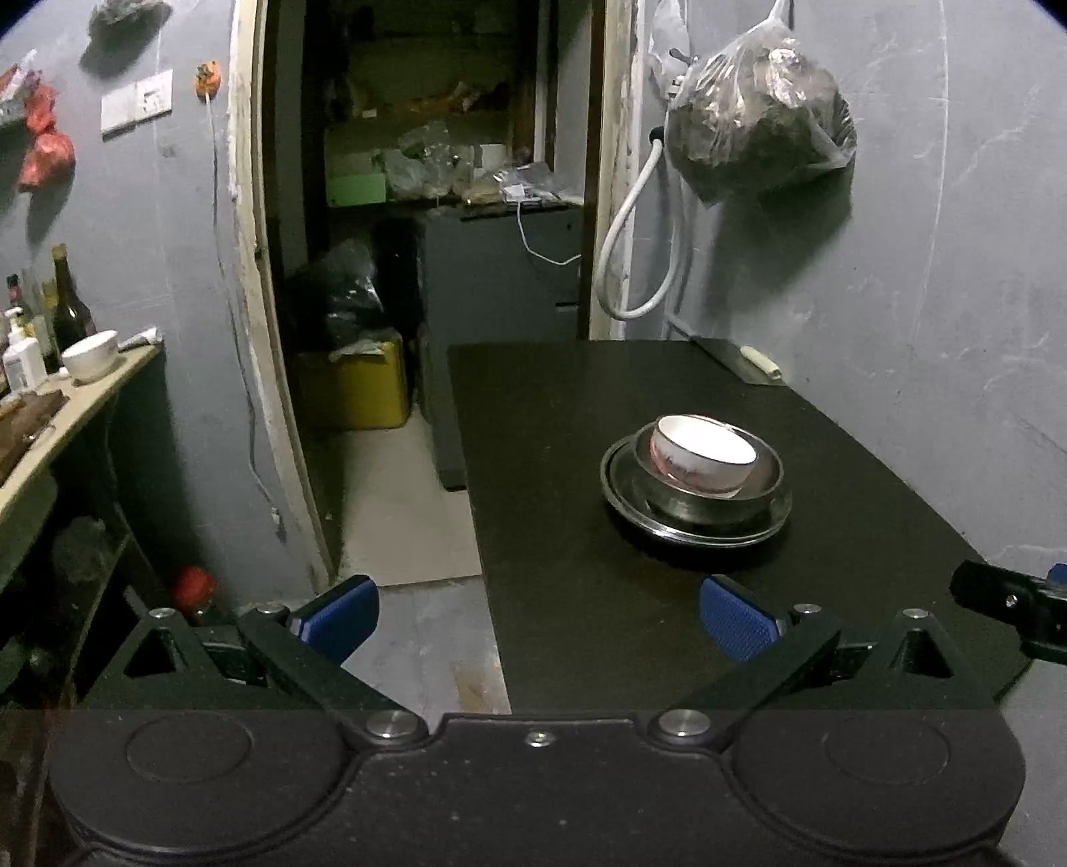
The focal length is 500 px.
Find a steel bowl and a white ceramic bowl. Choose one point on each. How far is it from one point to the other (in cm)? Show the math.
Steel bowl: at (683, 504), depth ≈ 35.4 cm
White ceramic bowl: at (694, 449), depth ≈ 35.9 cm
Difference in the image plane ≈ 4.1 cm
Depth difference = 35.9 - 35.4 = 0.5 cm
Distance = √(difference in the image plane² + depth difference²) = √(4.1² + 0.5²) = 4.1 cm
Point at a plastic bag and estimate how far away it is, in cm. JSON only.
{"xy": [757, 119], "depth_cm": 44.3}
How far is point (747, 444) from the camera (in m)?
0.39
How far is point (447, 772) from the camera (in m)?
0.05
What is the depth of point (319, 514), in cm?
116.2
